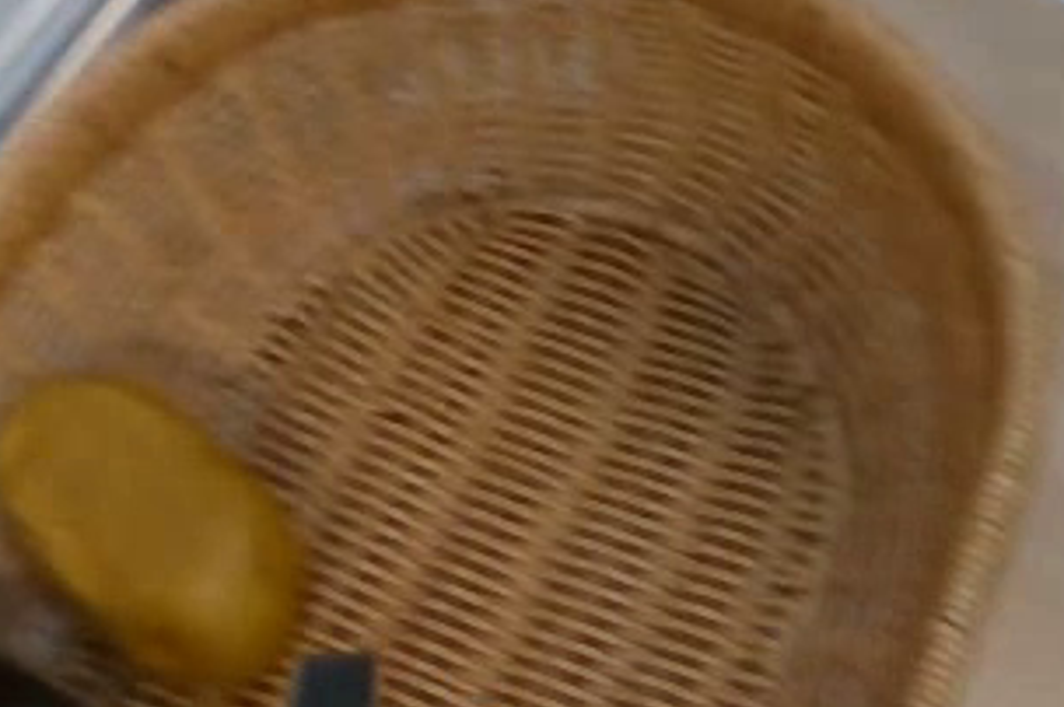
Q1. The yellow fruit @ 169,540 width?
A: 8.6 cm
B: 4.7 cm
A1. B

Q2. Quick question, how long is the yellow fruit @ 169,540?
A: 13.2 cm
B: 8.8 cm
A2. B

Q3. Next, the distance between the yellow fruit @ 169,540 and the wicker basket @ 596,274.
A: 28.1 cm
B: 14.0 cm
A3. B

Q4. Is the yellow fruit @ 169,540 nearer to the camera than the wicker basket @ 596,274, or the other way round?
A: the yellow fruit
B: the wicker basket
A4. A

